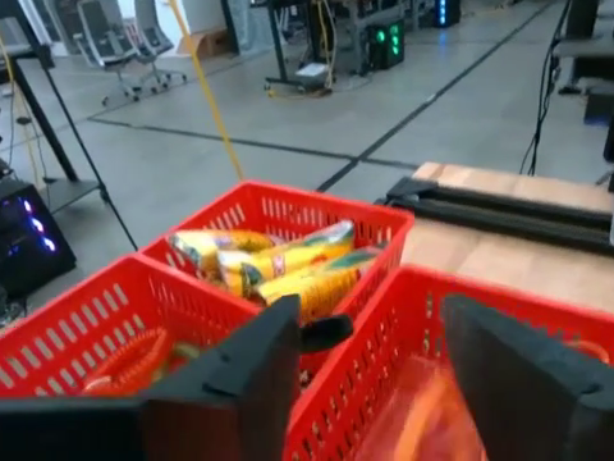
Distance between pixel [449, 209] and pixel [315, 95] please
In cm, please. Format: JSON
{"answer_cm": 379.4}
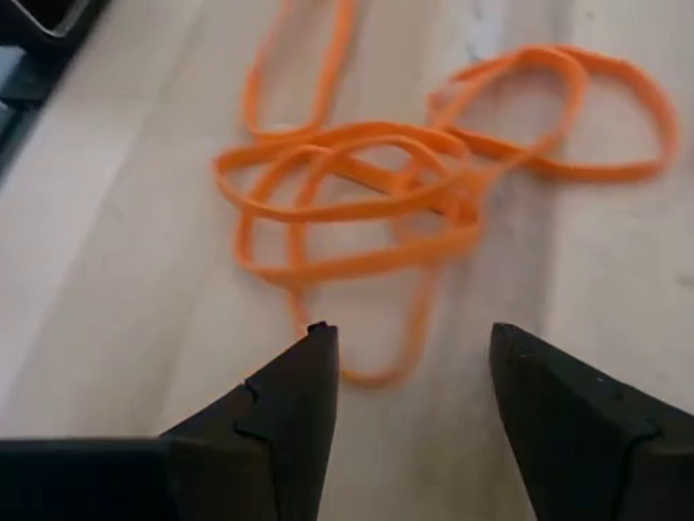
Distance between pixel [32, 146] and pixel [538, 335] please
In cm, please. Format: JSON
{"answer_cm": 18.2}
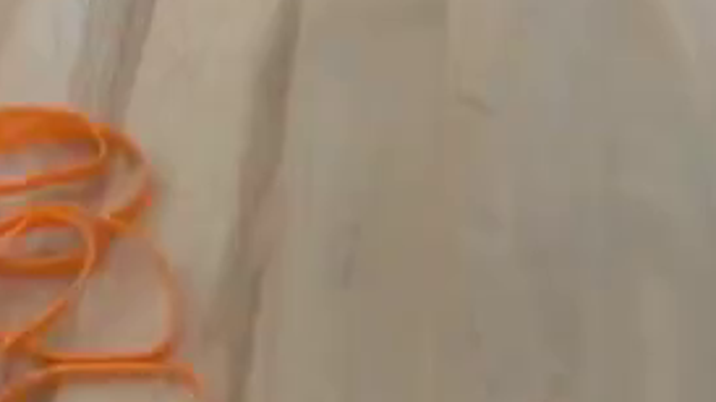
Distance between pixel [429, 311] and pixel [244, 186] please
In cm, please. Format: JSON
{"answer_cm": 6.4}
